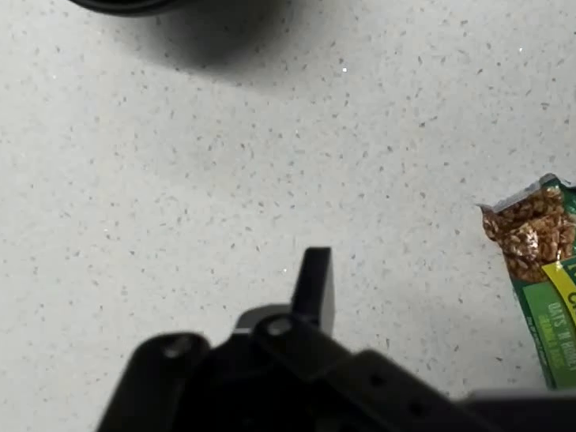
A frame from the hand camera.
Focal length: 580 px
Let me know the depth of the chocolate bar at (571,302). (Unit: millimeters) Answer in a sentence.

Measured from the camera, the chocolate bar at (571,302) is 244 mm away.

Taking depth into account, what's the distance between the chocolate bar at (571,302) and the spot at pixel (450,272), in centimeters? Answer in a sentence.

Taking depth into account, the chocolate bar at (571,302) and the spot at pixel (450,272) are 5.9 cm apart.

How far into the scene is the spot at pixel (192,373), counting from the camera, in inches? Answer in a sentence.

The spot at pixel (192,373) lies at roughly 4.1 in from the camera.

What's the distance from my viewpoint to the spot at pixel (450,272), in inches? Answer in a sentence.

The camera sees the spot at pixel (450,272) at a depth of 11.1 in.

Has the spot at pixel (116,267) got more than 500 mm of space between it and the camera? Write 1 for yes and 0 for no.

0

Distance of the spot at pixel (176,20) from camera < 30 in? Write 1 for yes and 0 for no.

1

